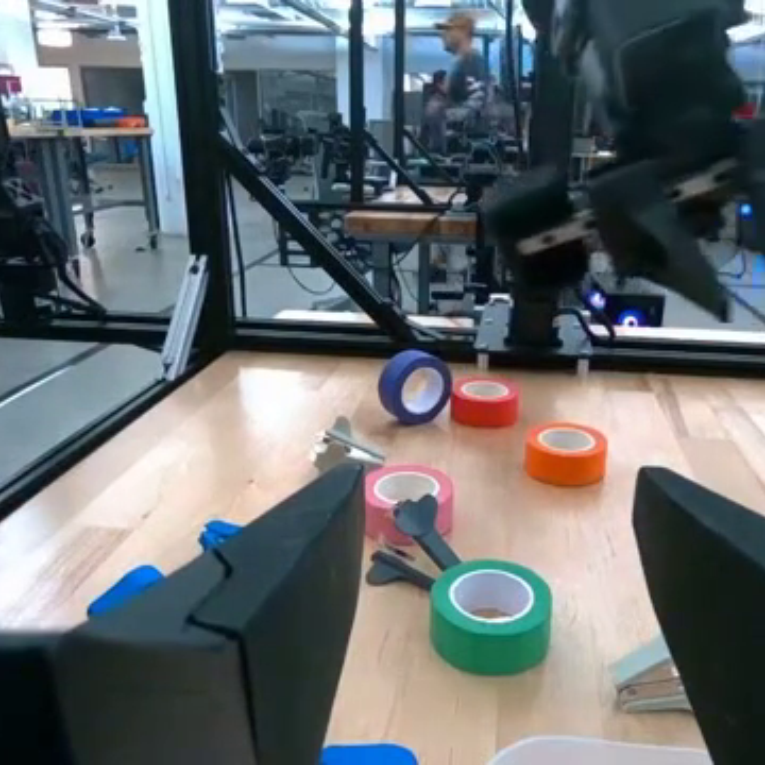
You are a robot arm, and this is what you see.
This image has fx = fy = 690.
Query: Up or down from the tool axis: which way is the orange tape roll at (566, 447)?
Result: down
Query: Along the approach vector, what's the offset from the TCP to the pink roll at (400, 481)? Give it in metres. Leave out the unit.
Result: 0.313
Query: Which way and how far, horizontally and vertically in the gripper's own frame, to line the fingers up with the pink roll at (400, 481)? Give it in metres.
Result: left: 0.041 / down: 0.167
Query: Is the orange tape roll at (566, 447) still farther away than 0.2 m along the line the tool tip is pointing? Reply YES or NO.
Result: YES
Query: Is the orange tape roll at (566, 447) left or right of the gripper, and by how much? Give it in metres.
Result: right: 0.080
